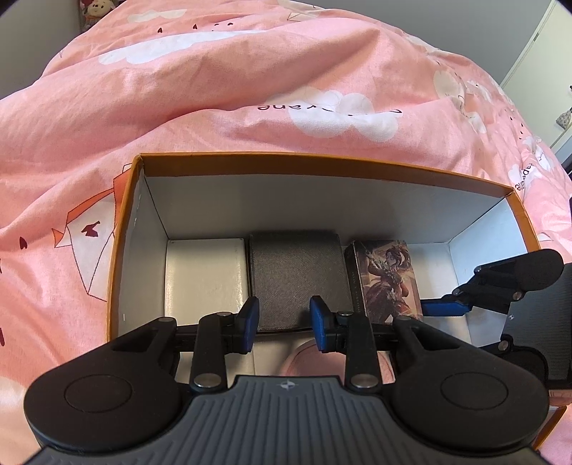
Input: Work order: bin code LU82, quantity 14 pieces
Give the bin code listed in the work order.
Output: The bin code is LU82.
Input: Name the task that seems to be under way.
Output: Handling items in an open box
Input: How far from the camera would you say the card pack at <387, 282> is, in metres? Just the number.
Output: 0.206
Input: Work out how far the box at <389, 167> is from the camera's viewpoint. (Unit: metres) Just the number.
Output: 0.146
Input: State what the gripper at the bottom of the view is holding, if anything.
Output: The gripper at the bottom of the view isn't holding anything.
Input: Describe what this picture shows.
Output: Black grippers reach into an open, wood-edged box with a white interior that holds a black item and a small illustrated box, with a pink patterned blanket behind it.
